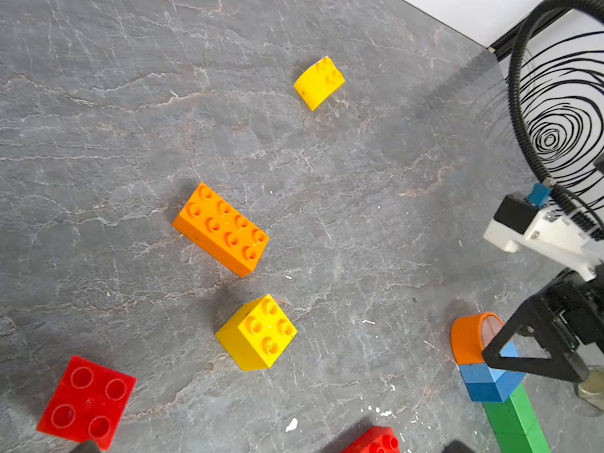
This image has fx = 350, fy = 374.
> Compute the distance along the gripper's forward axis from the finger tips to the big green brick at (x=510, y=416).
18.3 cm
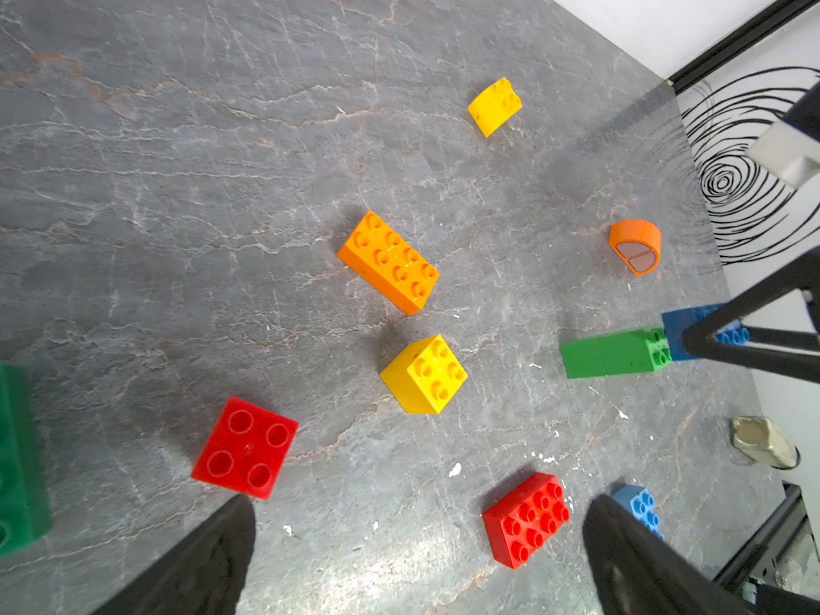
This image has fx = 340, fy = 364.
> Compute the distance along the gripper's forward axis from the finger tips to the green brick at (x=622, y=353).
17.3 cm
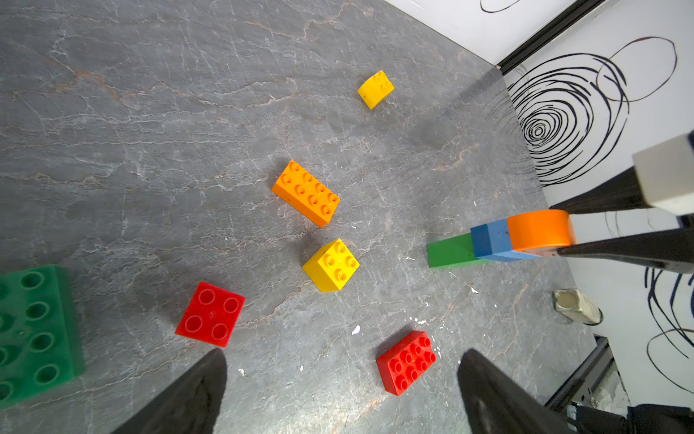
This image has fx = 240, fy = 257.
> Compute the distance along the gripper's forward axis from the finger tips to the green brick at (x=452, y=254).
18.8 cm
